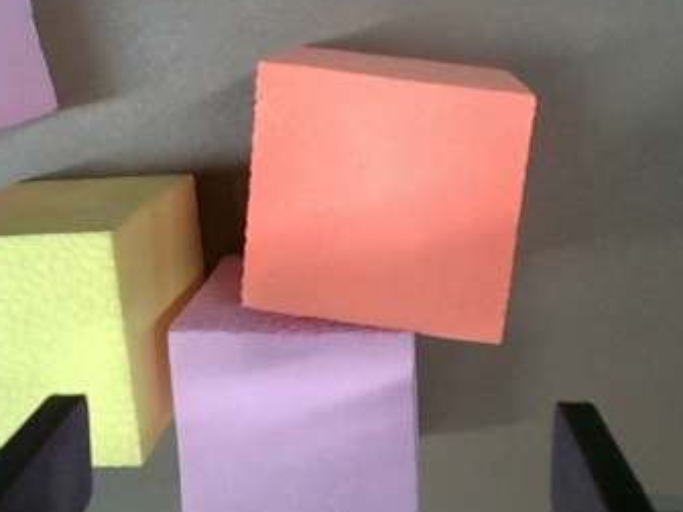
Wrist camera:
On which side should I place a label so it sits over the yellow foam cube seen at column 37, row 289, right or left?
left

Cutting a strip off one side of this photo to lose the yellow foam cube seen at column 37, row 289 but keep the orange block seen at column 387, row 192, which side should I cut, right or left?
left

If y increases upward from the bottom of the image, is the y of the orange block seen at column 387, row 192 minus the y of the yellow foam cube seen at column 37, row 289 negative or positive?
positive

